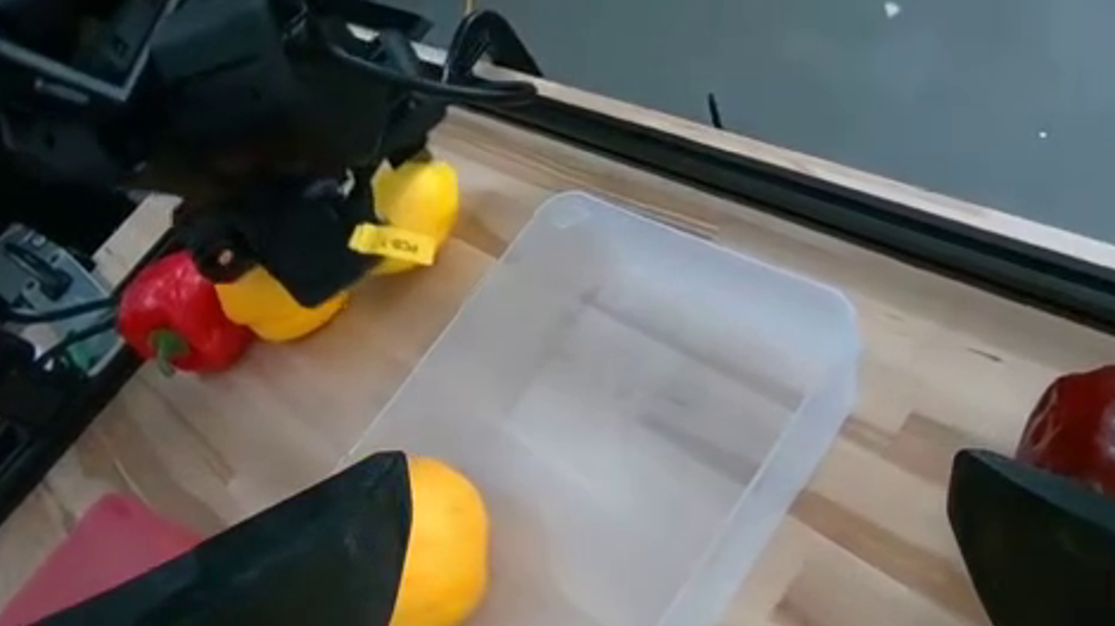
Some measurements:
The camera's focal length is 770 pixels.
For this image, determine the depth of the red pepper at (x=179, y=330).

515 mm

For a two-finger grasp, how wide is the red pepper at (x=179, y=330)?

83 mm

